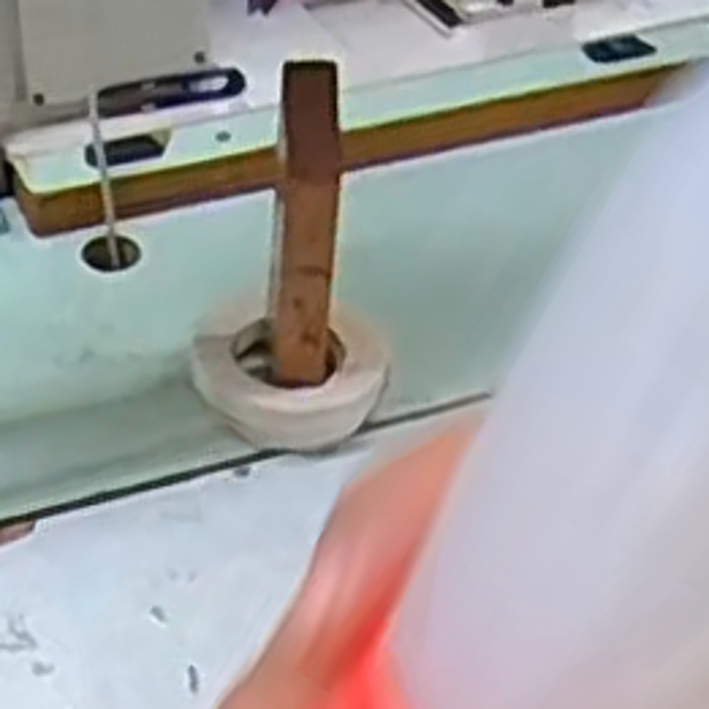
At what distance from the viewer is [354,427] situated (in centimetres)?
82.5

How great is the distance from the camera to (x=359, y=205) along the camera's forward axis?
1015 mm

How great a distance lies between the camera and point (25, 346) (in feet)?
2.848

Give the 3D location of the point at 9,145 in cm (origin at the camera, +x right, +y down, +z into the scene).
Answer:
(-20.3, -12.3, 96.0)

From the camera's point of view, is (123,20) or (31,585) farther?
(123,20)

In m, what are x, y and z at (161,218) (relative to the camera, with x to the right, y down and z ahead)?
(-0.111, -0.078, 0.946)

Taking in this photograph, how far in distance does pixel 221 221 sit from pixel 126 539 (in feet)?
0.766

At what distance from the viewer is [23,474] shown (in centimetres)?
80.5

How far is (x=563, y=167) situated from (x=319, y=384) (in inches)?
9.50

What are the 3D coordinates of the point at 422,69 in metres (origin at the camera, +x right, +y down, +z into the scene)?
(0.045, -0.189, 1.096)

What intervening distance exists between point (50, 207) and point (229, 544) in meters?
0.266

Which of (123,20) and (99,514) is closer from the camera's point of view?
(99,514)

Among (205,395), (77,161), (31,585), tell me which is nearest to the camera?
(31,585)

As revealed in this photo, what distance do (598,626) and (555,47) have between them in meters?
0.956

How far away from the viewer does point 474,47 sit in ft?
3.558

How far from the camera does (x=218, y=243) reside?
933 mm

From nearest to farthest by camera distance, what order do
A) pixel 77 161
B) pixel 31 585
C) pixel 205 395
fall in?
1. pixel 31 585
2. pixel 205 395
3. pixel 77 161

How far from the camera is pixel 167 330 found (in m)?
0.885

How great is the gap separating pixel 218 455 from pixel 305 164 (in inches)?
6.22

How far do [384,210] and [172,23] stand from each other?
17.5 centimetres

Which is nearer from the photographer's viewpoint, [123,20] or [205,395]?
[205,395]

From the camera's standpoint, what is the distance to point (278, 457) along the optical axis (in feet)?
2.685

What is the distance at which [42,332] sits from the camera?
879 mm
